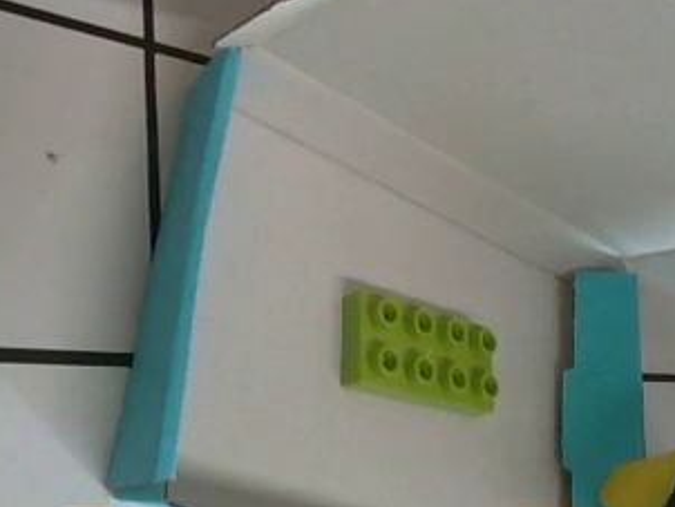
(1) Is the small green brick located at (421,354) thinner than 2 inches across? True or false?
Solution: true
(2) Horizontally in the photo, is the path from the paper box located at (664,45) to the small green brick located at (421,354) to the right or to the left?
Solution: left
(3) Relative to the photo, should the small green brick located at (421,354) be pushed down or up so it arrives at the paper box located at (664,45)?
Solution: up
